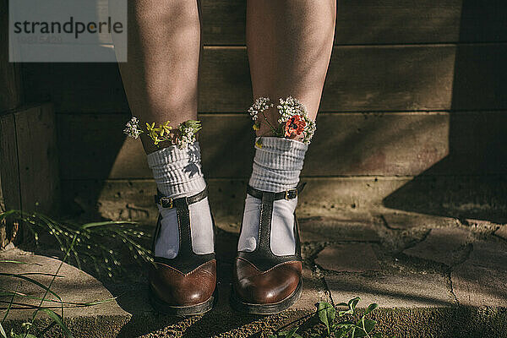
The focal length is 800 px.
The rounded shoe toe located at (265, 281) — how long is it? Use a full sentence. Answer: The real-world length of the rounded shoe toe located at (265, 281) comes to approximately 9.3 centimetres.
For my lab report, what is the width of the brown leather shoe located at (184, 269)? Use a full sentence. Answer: The physical width of the brown leather shoe located at (184, 269) comes out to 8.9 centimetres.
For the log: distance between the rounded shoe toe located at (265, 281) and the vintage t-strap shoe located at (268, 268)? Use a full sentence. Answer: The estimated distance from the vintage t-strap shoe located at (268, 268) to the rounded shoe toe located at (265, 281) is 2.8 centimetres.
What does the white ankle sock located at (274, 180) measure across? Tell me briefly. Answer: The white ankle sock located at (274, 180) measures 7.4 centimetres across.
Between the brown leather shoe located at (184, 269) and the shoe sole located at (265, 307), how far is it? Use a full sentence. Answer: The real-world distance between the shoe sole located at (265, 307) and the brown leather shoe located at (184, 269) is approximately 12.7 centimetres.
